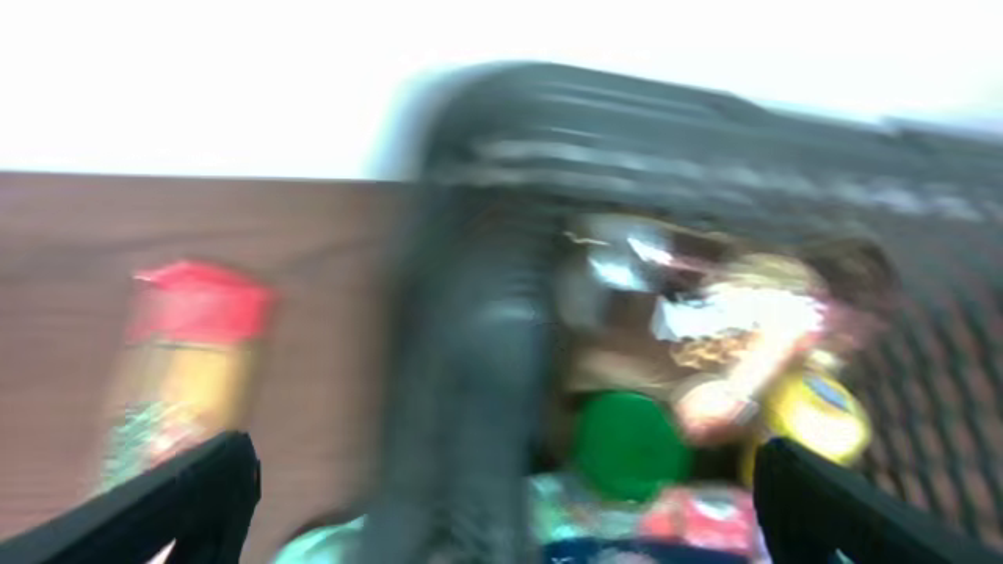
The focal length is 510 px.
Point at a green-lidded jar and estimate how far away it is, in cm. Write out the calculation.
Pixel: (632, 455)
Edges: (596, 396), (655, 494)
Size in pixels = sqrt((655 - 596)^2 + (494 - 396)^2) = 114 px
True size: about 7.1 cm
Distance = focal length * true size / size in pixels = 510 * 7.1 / 114 = 31.8 cm
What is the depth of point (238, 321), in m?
0.435
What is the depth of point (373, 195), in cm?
53.4
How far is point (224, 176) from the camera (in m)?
0.516
